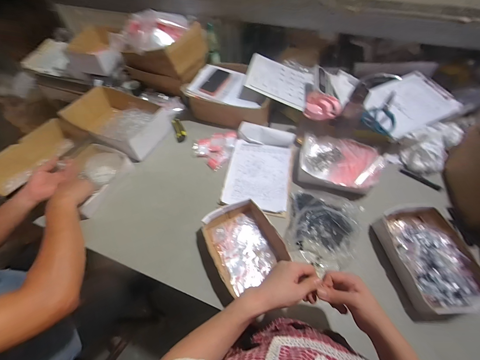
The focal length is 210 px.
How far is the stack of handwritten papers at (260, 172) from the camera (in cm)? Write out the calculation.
Opposite edges: (226, 173), (288, 184)
Actual span across the view ≈ 22.6 cm
Apparent span = √((288 - 226)² + (184 - 173)²) = 63 px
Depth = focal length × actual span / apparent span = 210 × 22.6 / 63 = 75.3 cm
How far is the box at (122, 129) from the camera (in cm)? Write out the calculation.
Opposite edges: (81, 96), (160, 141)
Actual span across the view ≈ 37.2 cm
Apparent span = √((160 - 81)² + (141 - 96)²) = 91 px
Depth = focal length × actual span / apparent span = 210 × 37.2 / 91 = 85.8 cm
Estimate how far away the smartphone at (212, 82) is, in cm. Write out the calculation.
Opposite edges: (224, 70), (205, 93)
Actual span across the view ≈ 12.6 cm
Apparent span = √((224 - 205)² + (93 - 70)²) = 30 px
Depth = focal length × actual span / apparent span = 210 × 12.6 / 30 = 88.2 cm
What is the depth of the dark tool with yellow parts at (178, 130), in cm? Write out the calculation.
Opposite edges: (175, 118), (182, 142)
Actual span across the view ≈ 10.7 cm
Apparent span = √((182 - 175)² + (142 - 118)²) = 25 px
Depth = focal length × actual span / apparent span = 210 × 10.7 / 25 = 89.9 cm
